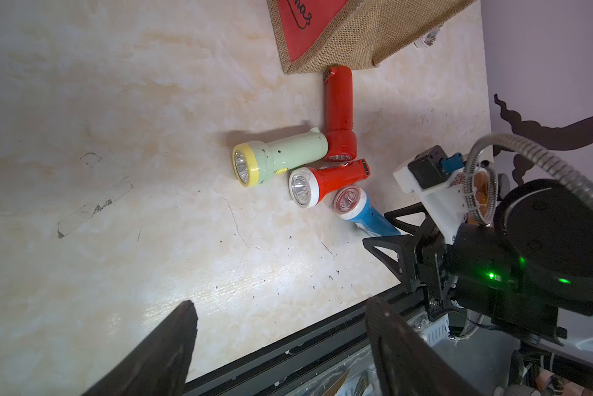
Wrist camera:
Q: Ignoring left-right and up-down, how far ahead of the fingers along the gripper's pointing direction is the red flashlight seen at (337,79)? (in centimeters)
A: 27.2 cm
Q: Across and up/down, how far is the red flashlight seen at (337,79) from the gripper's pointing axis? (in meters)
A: right: 0.079 m / up: 0.078 m
